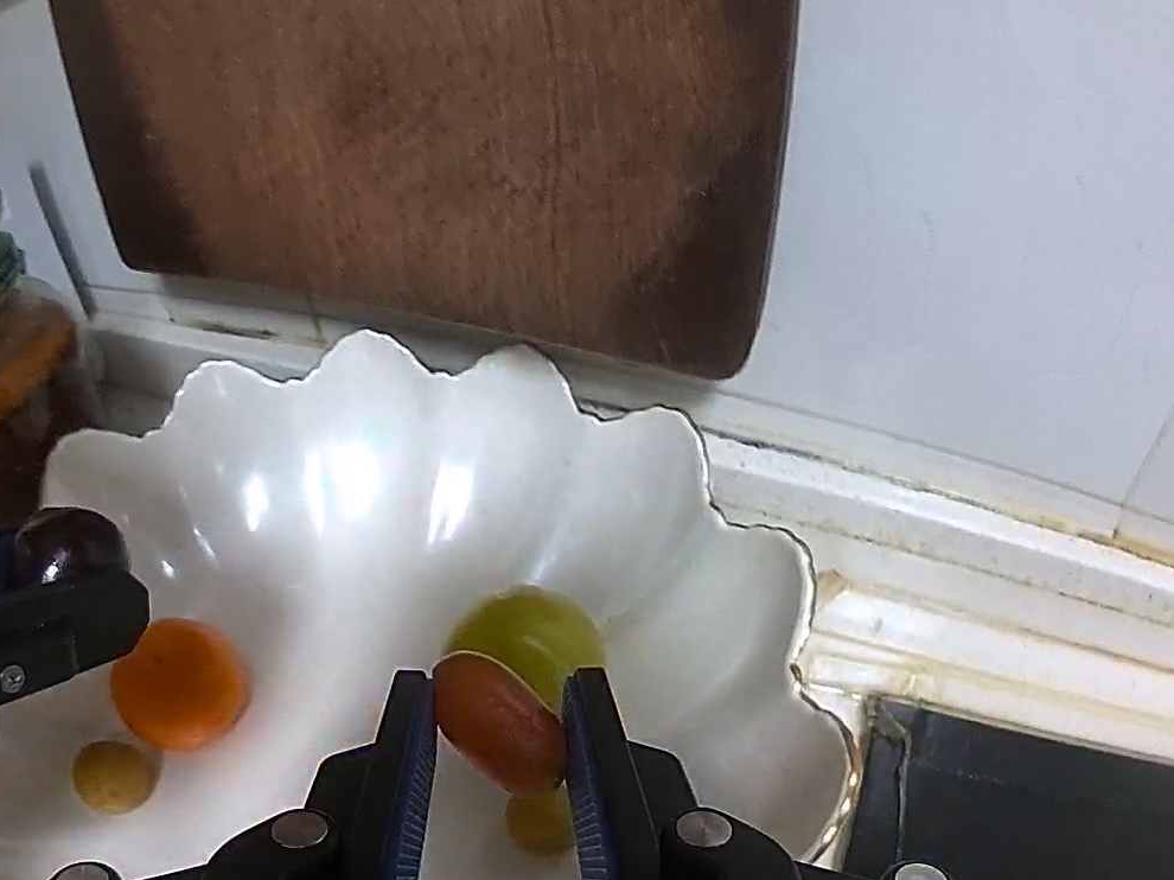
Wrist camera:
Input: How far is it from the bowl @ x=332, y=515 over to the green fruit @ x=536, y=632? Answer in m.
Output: They're about 0.111 meters apart.
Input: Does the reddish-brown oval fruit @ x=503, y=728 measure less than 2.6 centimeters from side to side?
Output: Yes.
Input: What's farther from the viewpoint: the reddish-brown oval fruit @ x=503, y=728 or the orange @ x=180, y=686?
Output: Looks like the orange.
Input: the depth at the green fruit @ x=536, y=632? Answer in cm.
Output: Roughly 19.5 centimeters from the viewpoint.
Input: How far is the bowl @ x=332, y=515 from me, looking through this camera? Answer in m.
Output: Around 0.274 meters.
